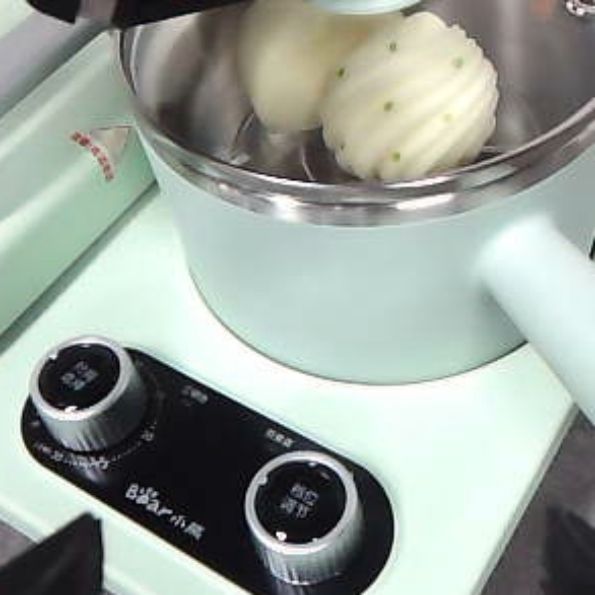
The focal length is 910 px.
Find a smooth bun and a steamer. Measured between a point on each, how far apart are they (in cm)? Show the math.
Smooth bun: pixel (287, 51), depth ≈ 30.6 cm
Steamer: pixel (364, 273), depth ≈ 25.8 cm
Difference in the image plane ≈ 8.0 cm
Depth difference = 30.6 - 25.8 = 4.8 cm
Distance = sqrt(difference in the image plane^2 + depth difference^2) = sqrt(8.0^2 + 4.8^2) = 9.3 cm
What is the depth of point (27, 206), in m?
0.324
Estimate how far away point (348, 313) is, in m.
0.275
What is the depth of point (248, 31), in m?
0.312
